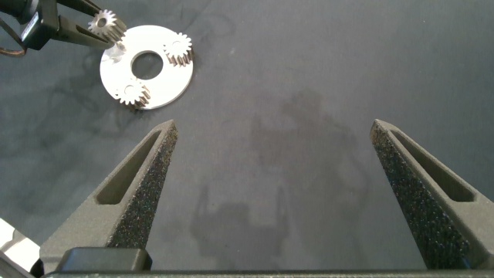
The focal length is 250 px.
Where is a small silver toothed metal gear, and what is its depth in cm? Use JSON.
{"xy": [133, 96], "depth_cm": 36.5}
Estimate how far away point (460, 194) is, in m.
0.081
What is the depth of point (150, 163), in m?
0.094
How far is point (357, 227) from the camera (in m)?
0.352
